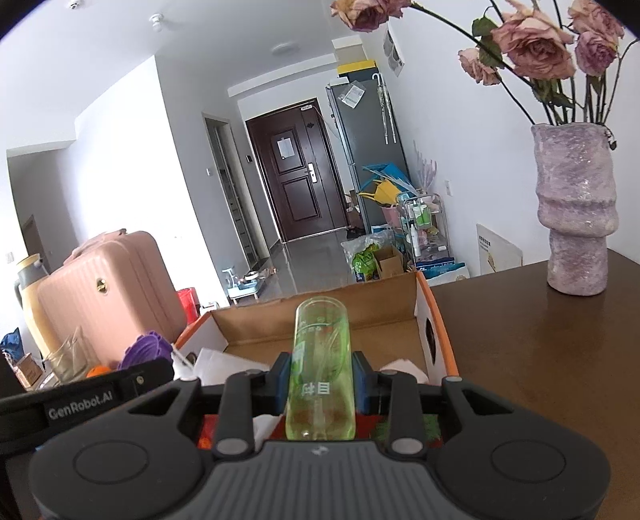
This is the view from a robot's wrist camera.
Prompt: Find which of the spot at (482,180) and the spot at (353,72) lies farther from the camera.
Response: The spot at (353,72)

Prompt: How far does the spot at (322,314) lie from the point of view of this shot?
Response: 14.3 cm

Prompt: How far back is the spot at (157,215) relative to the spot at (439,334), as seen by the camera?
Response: 227.8 cm

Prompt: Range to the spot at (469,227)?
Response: 136.1 cm

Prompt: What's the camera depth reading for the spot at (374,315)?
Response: 41.2 cm

